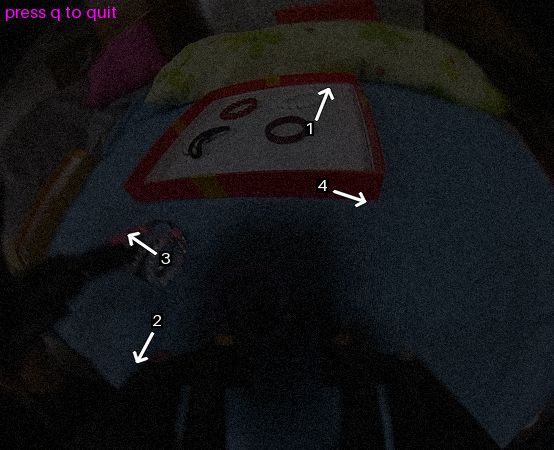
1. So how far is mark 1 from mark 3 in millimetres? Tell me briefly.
My estimate is 336 mm.
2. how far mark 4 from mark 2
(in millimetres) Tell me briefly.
Approximately 233 mm.
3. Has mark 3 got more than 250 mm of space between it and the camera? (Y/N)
N
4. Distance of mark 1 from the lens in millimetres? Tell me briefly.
It's about 268 mm away.
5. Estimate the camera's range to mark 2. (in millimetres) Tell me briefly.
Approximately 134 mm.
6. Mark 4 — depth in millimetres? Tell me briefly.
I'd estimate 155 mm.
